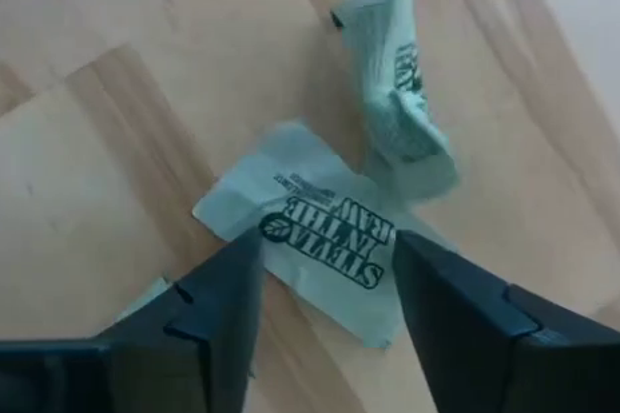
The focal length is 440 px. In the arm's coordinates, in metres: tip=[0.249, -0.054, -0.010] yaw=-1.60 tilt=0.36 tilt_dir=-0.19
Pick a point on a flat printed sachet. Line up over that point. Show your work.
Flat printed sachet: pixel (316, 233)
Going straight down, the gripper lands at: (338, 254)
Gap right in the image ≈ -0.006 m
Gap up in the image ≈ 0.005 m
Image right, in the arm's axes = (cos(yaw), sin(yaw)) = (cos(-1.60), sin(-1.60)) = (-0.029, -1.000)
Image up, in the arm's axes = (-sin(yaw), cos(yaw)) = (1.000, -0.029)
Move = gap right × image right + gap up × image up = -0.006 × (-0.029, -1.000) + 0.005 × (1.000, -0.029) = (0.005, 0.006) m
Target = tip + move = (0.249, -0.054) + (0.005, 0.006) = (0.254, -0.048) m
Length of the move = √(0.005² + 0.006²) = 0.008 m
Lined up before moving (within 0.02 m)? 0.008 < 0.02, so yes
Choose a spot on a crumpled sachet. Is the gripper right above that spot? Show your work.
Crumpled sachet: pixel (401, 86)
Going straight down, the gripper lands at: (338, 254)
Gap right in the image ≈ 0.013 m
Gap up in the image ≈ 0.039 m
Image right, in the arm's axes = (cos(yaw), sin(yaw)) = (cos(-1.60), sin(-1.60)) = (-0.029, -1.000)
Image up, in the arm's axes = (-sin(yaw), cos(yaw)) = (1.000, -0.029)
Move = gap right × image right + gap up × image up = 0.013 × (-0.029, -1.000) + 0.039 × (1.000, -0.029) = (0.039, -0.014) m
Target = tip + move = (0.249, -0.054) + (0.039, -0.014) = (0.288, -0.068) m
Length of the move = √(0.039² + (-0.014)²) = 0.041 m
Lined up (within 0.02 m)? 0.041 ≥ 0.02, so no
